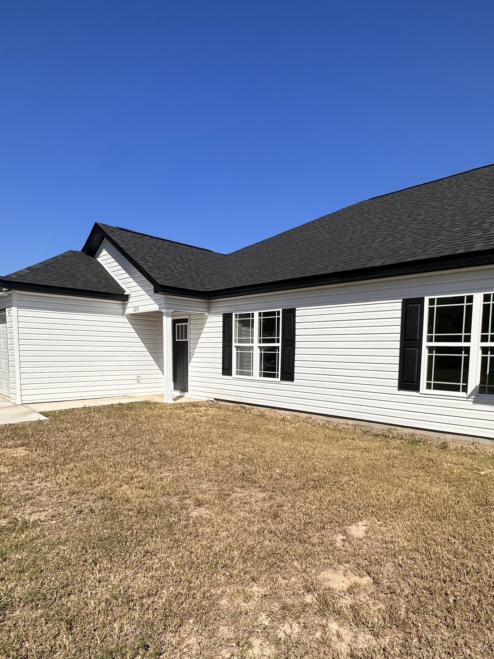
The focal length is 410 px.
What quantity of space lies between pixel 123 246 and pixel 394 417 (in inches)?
386

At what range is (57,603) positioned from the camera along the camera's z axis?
2.70 metres

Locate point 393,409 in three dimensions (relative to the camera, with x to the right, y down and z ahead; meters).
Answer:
(3.01, 1.66, 7.99)

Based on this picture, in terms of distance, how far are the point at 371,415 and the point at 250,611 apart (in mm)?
6402

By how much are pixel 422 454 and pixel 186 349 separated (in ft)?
29.3

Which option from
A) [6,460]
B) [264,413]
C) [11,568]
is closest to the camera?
[11,568]

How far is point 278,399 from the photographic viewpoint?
1048 centimetres

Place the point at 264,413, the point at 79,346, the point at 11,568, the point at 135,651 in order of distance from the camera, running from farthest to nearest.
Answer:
the point at 79,346 → the point at 264,413 → the point at 11,568 → the point at 135,651

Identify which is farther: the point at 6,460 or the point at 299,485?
the point at 6,460

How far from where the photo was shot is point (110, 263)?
14632 millimetres

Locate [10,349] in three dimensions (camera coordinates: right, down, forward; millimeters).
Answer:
(-6493, 682, 12095)

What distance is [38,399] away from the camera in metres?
12.0

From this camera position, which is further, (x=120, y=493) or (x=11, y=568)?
(x=120, y=493)

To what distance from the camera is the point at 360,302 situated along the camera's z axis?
8.84 m

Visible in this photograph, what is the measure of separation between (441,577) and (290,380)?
24.1 ft

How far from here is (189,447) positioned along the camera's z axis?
697 centimetres

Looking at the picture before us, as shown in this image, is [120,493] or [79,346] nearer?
[120,493]

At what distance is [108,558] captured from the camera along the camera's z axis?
3.31 m

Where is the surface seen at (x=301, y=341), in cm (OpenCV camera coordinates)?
(136, 37, 1000)

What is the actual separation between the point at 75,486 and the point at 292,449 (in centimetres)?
340

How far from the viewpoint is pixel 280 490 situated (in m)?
4.83

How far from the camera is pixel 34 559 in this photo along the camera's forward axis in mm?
3327

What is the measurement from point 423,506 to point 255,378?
717cm
